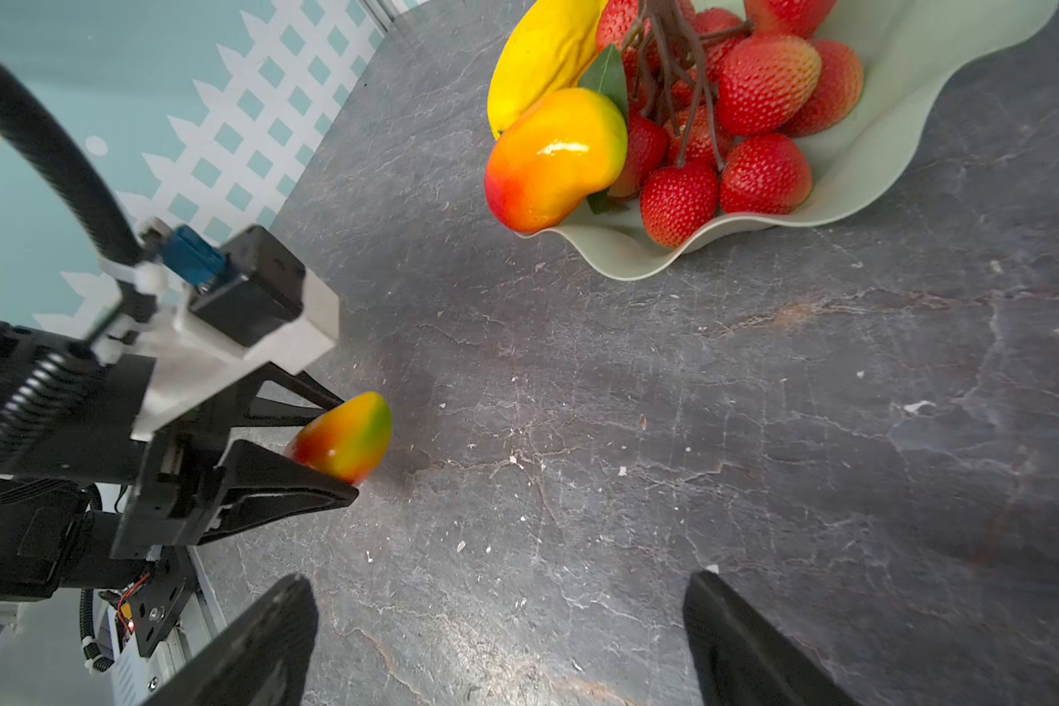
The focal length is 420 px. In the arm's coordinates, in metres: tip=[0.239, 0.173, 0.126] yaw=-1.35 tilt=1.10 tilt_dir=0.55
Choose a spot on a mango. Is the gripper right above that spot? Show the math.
Mango: at (557, 156)
Spot straight below the gripper: (651, 626)
Offset right in the picture ≈ 0.015 m, ignoring height (the point only appears left of the landing spot because of the viewpoint)
Offset up in the picture ≈ 0.166 m
Picture right, in the arm's axes = (cos(yaw), sin(yaw)) = (cos(-1.35), sin(-1.35)) = (0.219, -0.976)
Picture up, in the arm's axes = (-sin(yaw), cos(yaw)) = (0.976, 0.219)
Move = offset right × picture right + offset up × picture up = 0.015 × (0.219, -0.976) + 0.166 × (0.976, 0.219) = (0.165, 0.022) m
New position = tip + move = (0.239, 0.173) + (0.165, 0.022) = (0.404, 0.195) m
Distance to move = √(0.165² + 0.022²) = 0.166 m
Lined up (within 0.02 m)? 0.166 ≥ 0.02, so no
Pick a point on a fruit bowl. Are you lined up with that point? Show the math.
Fruit bowl: at (915, 40)
Spot straight below the gripper: (651, 626)
Offset right in the picture ≈ 0.159 m
Offset up in the picture ≈ 0.202 m
Picture right, in the arm's axes = (cos(yaw), sin(yaw)) = (cos(-1.35), sin(-1.35)) = (0.219, -0.976)
Picture up, in the arm's axes = (-sin(yaw), cos(yaw)) = (0.976, 0.219)
Move = offset right × picture right + offset up × picture up = 0.159 × (0.219, -0.976) + 0.202 × (0.976, 0.219) = (0.232, -0.111) m
New position = tip + move = (0.239, 0.173) + (0.232, -0.111) = (0.471, 0.062) m
Distance to move = √(0.232² + (-0.111)²) = 0.257 m
Lined up (within 0.02 m)? 0.257 ≥ 0.02, so no
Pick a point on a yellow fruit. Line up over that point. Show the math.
Yellow fruit: at (549, 51)
Spot straight below the gripper: (651, 626)
Offset right in the picture ≈ 0.016 m, ignoring height (the point only appears left of the landing spot because of the viewpoint)
Offset up in the picture ≈ 0.249 m
Picture right, in the arm's axes = (cos(yaw), sin(yaw)) = (cos(-1.35), sin(-1.35)) = (0.219, -0.976)
Picture up, in the arm's axes = (-sin(yaw), cos(yaw)) = (0.976, 0.219)
Move = offset right × picture right + offset up × picture up = 0.016 × (0.219, -0.976) + 0.249 × (0.976, 0.219) = (0.247, 0.039) m
New position = tip + move = (0.239, 0.173) + (0.247, 0.039) = (0.486, 0.212) m
Distance to move = √(0.247² + 0.039²) = 0.250 m
Lined up already (within 0.02 m)? 0.250 ≥ 0.02, so no
